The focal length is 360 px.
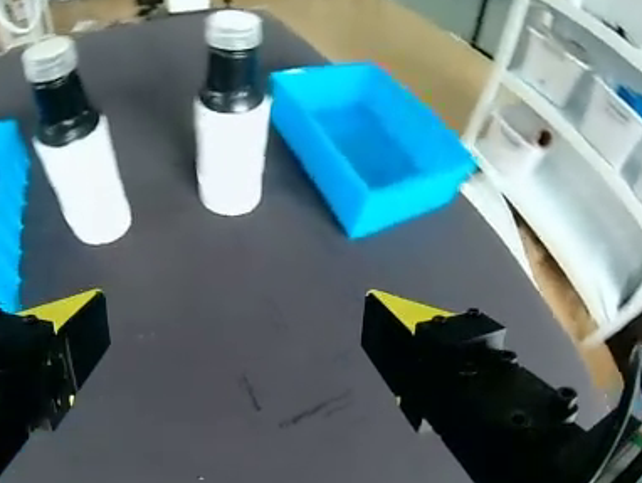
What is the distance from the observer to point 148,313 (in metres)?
0.279

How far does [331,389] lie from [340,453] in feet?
0.185

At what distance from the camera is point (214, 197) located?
34.3cm

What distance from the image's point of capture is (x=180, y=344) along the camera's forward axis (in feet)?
0.889

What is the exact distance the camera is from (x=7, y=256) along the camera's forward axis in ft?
0.750

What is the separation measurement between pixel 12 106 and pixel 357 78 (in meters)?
0.560

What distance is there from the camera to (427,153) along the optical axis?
447 mm

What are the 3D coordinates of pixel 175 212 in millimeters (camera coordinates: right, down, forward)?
(-150, -27, 348)

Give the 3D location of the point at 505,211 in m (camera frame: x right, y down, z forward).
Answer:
(0.749, -0.086, 1.301)

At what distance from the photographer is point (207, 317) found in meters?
0.292

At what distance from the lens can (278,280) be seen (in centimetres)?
33.0

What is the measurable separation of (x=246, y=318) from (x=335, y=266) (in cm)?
10.1

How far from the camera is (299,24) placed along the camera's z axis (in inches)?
99.53

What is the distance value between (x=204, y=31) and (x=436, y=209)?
57.9cm

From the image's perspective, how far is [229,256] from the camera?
333 mm

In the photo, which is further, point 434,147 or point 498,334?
point 434,147

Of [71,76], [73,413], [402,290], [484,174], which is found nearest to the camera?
[71,76]

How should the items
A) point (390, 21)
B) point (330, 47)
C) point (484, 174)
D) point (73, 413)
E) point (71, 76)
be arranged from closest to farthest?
point (71, 76) → point (73, 413) → point (484, 174) → point (330, 47) → point (390, 21)

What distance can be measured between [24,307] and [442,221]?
1.482 feet

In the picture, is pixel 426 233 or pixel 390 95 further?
pixel 390 95

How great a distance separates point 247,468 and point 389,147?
1.349 feet

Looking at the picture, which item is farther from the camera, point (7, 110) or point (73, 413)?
point (7, 110)

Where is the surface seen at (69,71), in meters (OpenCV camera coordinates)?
(-0.167, -0.110, 0.175)
